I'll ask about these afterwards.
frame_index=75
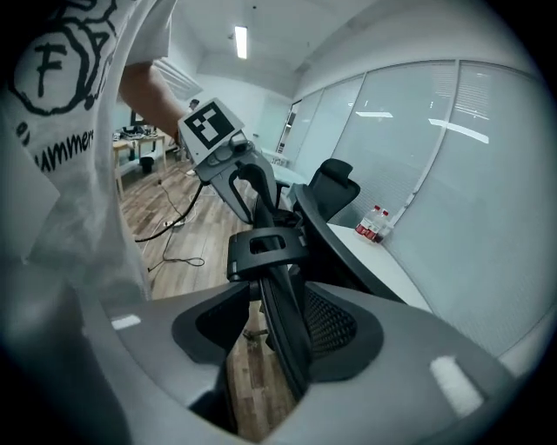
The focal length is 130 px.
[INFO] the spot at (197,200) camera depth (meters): 1.76
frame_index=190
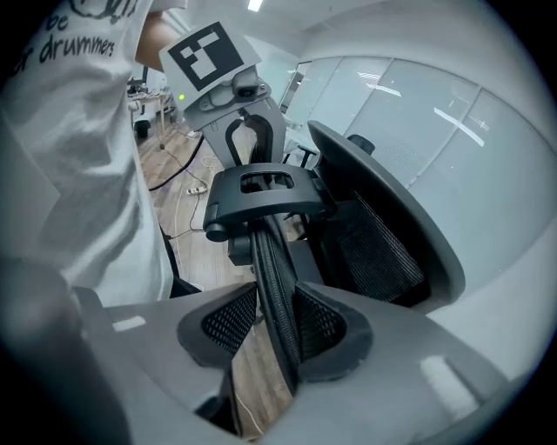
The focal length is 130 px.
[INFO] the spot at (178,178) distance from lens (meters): 1.26
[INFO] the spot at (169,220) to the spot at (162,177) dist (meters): 0.67
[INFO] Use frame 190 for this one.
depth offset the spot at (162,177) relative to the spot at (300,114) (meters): -1.20
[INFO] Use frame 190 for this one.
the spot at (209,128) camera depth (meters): 0.13
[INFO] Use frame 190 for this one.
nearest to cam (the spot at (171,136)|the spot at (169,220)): spot at (169,220)
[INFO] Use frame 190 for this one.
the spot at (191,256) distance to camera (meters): 0.89
